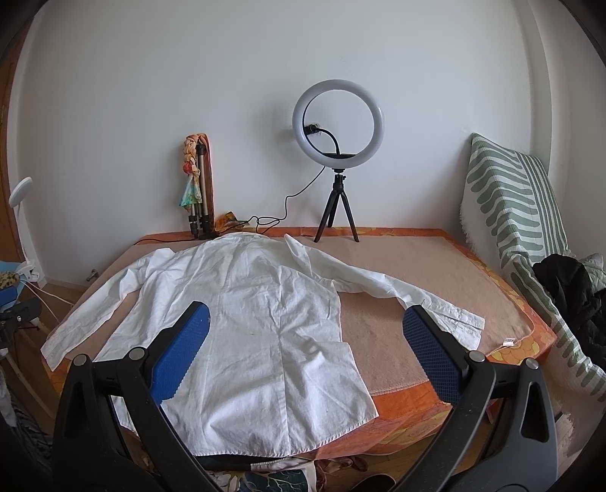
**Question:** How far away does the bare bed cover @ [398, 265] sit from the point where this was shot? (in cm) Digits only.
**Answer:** 56.2

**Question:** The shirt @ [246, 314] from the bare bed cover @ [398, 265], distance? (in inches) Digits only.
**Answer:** 15.4

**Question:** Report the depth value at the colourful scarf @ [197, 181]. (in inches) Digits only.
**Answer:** 25.3

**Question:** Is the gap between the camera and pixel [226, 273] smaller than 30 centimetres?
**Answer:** no

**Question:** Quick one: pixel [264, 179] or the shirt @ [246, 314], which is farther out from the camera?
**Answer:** pixel [264, 179]

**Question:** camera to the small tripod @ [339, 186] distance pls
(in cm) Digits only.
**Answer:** 66.0

